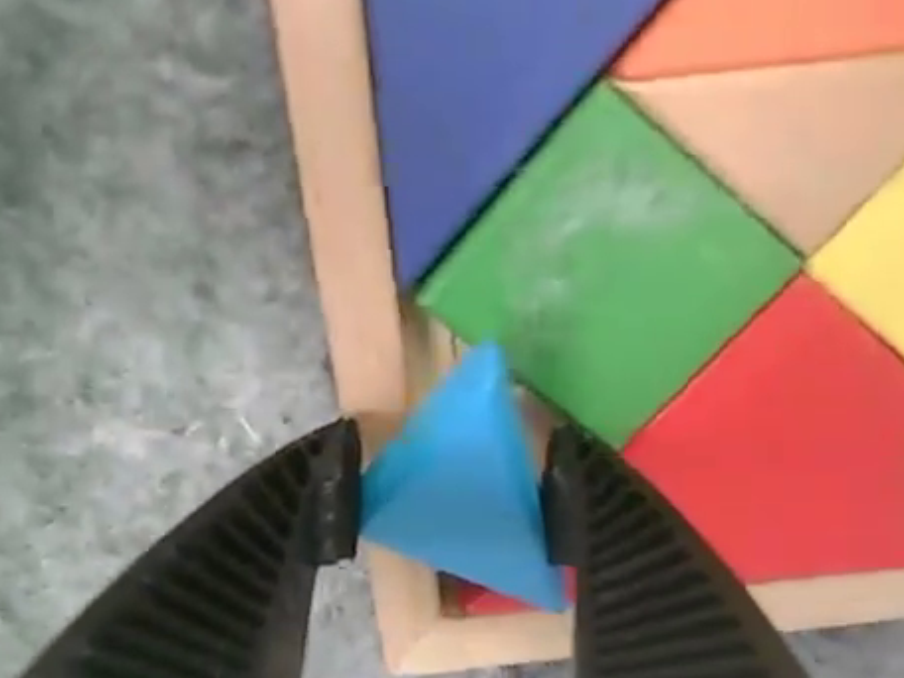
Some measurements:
Edge to edge, how wide is the green square @ x=613, y=262? 3.7 cm
Find the depth of the single wooden tray @ x=320, y=135. 11.2 cm
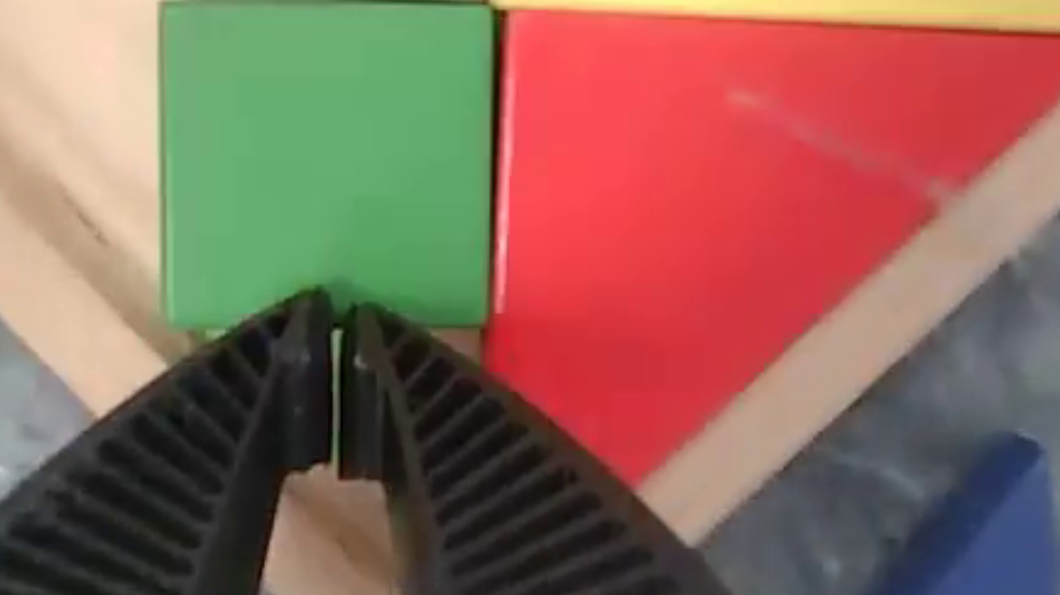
Find the depth of the green square @ x=329, y=157. 12.4 cm
